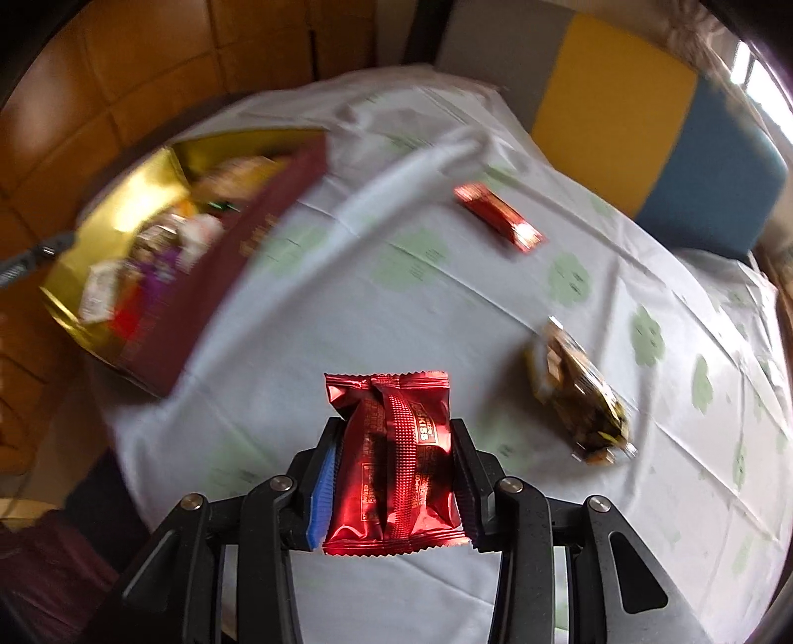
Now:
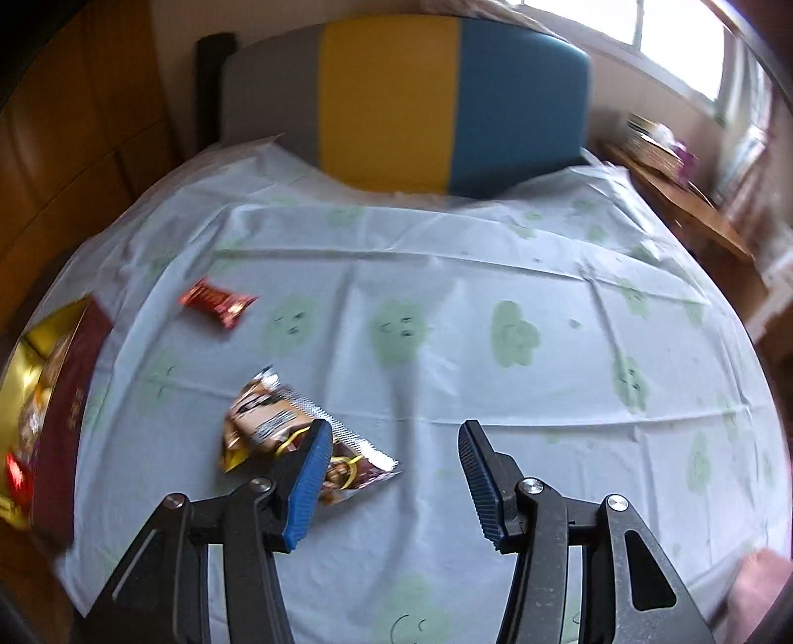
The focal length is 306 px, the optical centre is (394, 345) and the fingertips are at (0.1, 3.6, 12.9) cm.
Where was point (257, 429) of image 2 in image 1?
[584, 372]
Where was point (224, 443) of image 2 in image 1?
[547, 367]
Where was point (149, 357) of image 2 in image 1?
[396, 227]
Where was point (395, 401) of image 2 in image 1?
[640, 395]
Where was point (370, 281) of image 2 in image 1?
[630, 280]
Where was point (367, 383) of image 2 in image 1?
[626, 369]
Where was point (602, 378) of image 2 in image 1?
[730, 450]
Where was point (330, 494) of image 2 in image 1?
[605, 453]
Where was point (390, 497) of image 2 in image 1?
[621, 474]
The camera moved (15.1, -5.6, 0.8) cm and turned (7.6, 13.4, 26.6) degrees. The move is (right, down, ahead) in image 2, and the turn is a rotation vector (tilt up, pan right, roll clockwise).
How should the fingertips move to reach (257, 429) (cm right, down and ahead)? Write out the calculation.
In image 1: (584, 372)
Lens distortion: too large to triangulate
Depth by eye ≈ 15.9 cm
Right of the camera ≈ -7.9 cm
Down from the camera ≈ 4.8 cm
From the fingertips = (right, down, depth) − fingertips = (-7.9, 4.8, 15.9) − (0.1, 3.6, 12.9) = (-8.0, 1.2, 3.0) cm
Would the fingertips close on that exact spot? no
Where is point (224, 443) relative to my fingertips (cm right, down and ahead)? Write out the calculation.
In image 1: (547, 367)
Lens distortion: too large to triangulate
Depth by eye ≈ 15.7 cm
Right of the camera ≈ -10.2 cm
Down from the camera ≈ 5.9 cm
From the fingertips = (right, down, depth) − fingertips = (-10.2, 5.9, 15.7) − (0.1, 3.6, 12.9) = (-10.3, 2.3, 2.8) cm
Would the fingertips close on that exact spot? no
